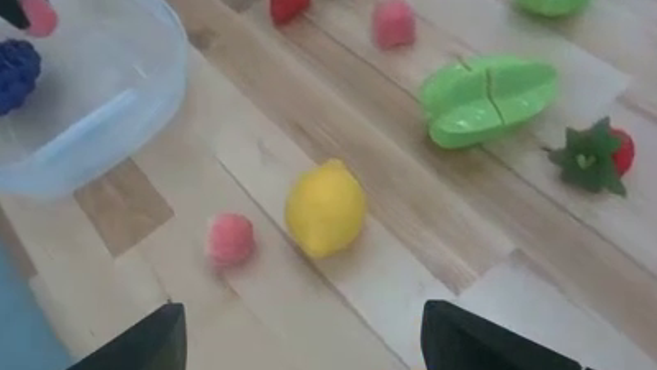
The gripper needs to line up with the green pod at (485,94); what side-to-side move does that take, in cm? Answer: Right by 11.3 cm
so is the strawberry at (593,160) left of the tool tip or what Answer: No
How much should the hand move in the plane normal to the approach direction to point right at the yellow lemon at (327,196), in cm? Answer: Right by 2.6 cm and down by 2.5 cm
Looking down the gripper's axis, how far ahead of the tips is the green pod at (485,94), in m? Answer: 0.200 m
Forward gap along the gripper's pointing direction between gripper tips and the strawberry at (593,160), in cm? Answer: 16.8 cm
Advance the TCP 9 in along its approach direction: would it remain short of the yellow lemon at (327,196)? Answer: No
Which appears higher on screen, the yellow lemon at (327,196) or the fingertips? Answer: The yellow lemon at (327,196)
